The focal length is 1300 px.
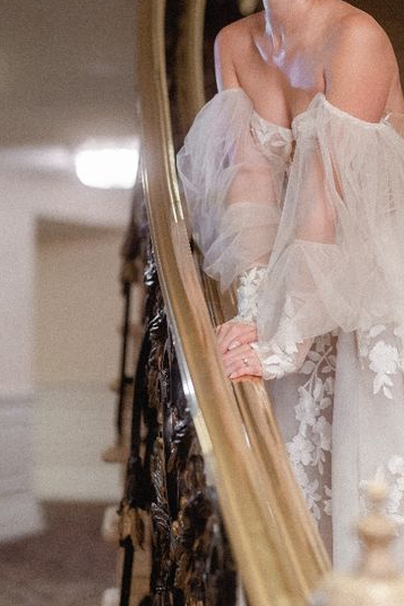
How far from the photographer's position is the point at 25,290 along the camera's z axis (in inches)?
464

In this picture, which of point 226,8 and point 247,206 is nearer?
point 247,206

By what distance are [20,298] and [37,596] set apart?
12.8ft

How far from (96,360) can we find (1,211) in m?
2.82

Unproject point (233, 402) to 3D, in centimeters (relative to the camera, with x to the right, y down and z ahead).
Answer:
(5, 16, 213)

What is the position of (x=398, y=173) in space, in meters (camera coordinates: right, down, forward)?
(0.39, -0.25, 2.53)

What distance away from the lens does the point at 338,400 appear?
2475 millimetres

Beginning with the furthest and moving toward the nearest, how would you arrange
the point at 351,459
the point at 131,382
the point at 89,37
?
the point at 89,37
the point at 131,382
the point at 351,459

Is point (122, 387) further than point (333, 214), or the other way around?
point (122, 387)

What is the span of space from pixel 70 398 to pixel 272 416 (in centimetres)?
1159

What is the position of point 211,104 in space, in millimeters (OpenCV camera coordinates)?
(19, -424, 2777)

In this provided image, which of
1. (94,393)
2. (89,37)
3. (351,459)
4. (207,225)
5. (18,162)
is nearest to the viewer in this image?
(351,459)

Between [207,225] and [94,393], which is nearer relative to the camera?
[207,225]

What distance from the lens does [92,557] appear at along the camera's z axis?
9807mm

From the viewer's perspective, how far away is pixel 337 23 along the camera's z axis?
2559mm

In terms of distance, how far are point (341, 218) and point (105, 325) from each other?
37.0 ft

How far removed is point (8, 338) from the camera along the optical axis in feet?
38.1

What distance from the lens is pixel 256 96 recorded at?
9.11ft

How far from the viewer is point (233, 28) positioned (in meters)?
2.86

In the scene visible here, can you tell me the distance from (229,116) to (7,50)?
187 inches

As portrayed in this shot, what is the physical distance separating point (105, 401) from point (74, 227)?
1.88m

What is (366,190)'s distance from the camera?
2.46 meters

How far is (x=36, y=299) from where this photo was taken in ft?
46.0
